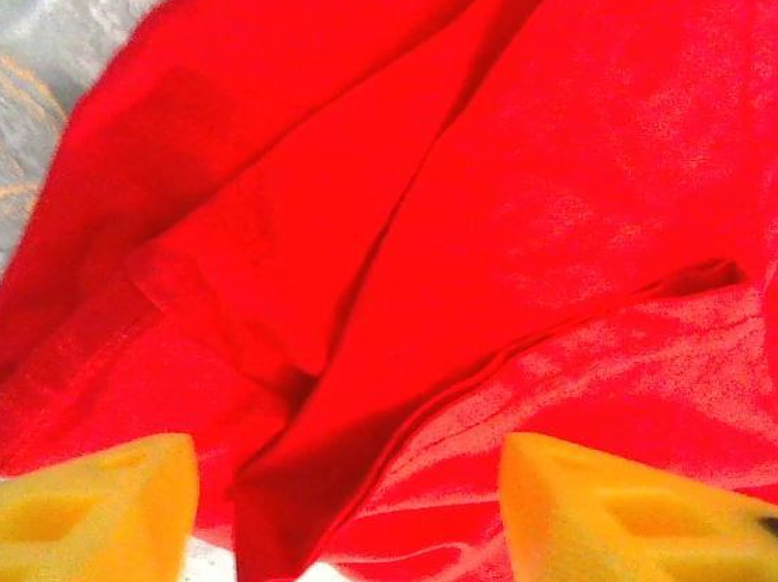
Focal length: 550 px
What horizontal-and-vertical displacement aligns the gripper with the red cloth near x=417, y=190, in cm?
right by 1.8cm and up by 2.8cm
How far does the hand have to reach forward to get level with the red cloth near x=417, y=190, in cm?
6.2cm
